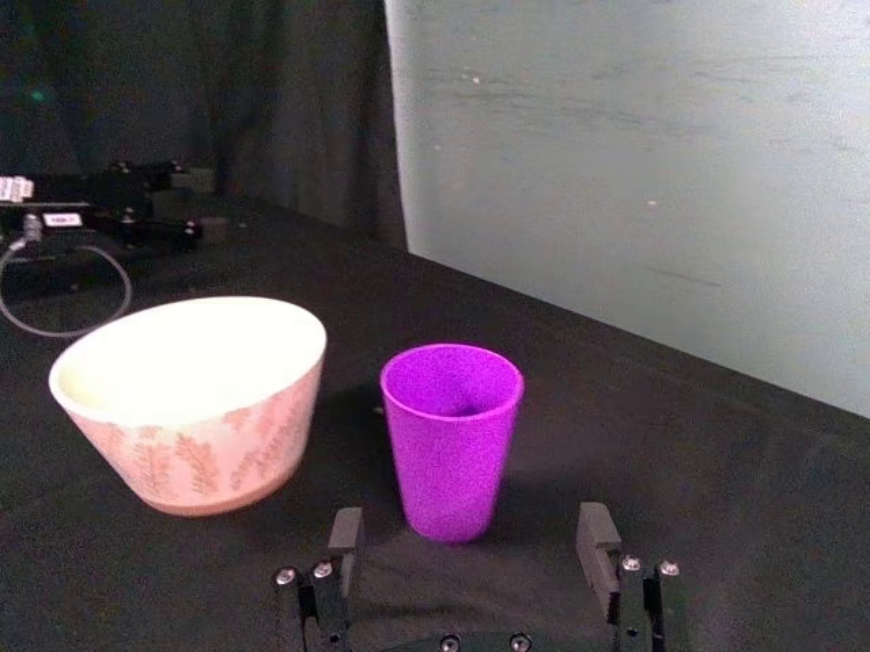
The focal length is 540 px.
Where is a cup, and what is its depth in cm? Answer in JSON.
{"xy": [451, 394], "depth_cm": 28.1}
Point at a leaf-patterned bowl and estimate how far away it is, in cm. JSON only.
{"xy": [192, 393], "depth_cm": 33.4}
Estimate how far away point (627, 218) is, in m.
0.74
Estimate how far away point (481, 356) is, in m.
0.27
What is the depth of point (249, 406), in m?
0.23
